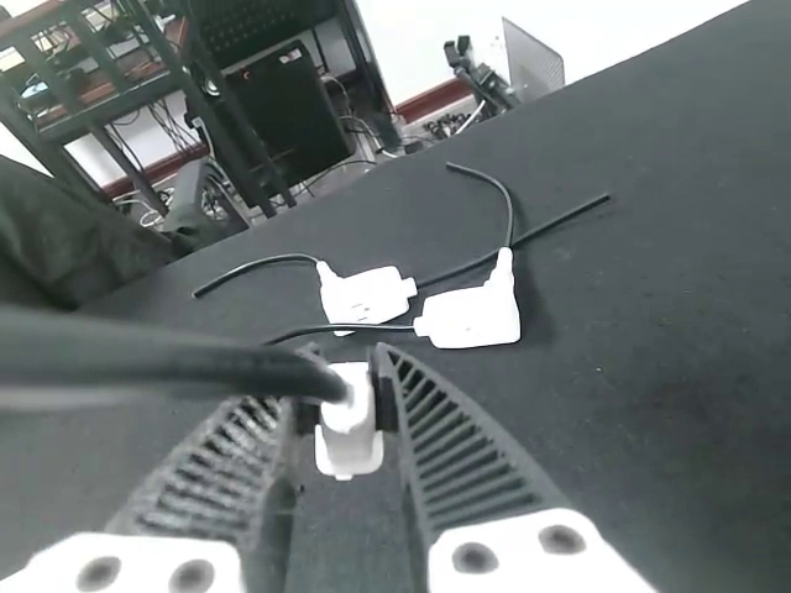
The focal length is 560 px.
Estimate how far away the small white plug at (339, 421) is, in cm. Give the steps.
Real size ≈ 1.2 cm
Edges: (320, 421), (375, 421)
Size in the image = 375 − 320 = 55 px
Distance from the camera = focal length × real size ÷ size in the image = 560 × 1.2 ÷ 55 = 12.2 cm
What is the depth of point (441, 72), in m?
1.522
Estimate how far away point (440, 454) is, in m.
0.096
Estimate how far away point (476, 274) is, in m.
0.341
